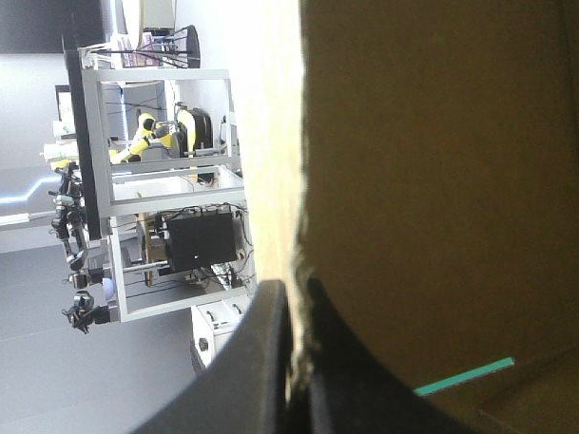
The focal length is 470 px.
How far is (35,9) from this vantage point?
138.85 inches

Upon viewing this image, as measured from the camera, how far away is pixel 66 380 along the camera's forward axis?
2.470 m

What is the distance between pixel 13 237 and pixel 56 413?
202.7 centimetres

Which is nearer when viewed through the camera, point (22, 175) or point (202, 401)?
point (202, 401)

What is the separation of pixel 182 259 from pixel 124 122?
1.739m

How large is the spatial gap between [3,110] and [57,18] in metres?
0.839

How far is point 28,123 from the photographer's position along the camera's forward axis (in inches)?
147.74

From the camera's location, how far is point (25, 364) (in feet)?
8.426

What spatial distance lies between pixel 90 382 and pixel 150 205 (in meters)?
1.256

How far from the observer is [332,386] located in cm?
7.3

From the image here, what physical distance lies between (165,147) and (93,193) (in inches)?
92.14

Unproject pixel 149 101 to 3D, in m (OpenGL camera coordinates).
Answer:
(-1.206, 1.004, -4.015)

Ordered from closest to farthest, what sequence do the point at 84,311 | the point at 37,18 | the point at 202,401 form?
the point at 202,401 → the point at 84,311 → the point at 37,18

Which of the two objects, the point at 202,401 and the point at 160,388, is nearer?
the point at 202,401

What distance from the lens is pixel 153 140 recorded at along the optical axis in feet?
12.114

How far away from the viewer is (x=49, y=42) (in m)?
3.620

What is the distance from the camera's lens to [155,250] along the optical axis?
2829mm

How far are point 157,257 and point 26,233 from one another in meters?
1.651

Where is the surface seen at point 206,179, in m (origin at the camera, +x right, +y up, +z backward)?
(-0.544, 0.251, -3.077)

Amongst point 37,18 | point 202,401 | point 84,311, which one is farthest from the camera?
point 37,18

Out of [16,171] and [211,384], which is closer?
[211,384]

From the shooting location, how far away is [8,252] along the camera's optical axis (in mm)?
3790

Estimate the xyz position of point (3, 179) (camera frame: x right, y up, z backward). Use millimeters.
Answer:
(-2271, 305, -3750)
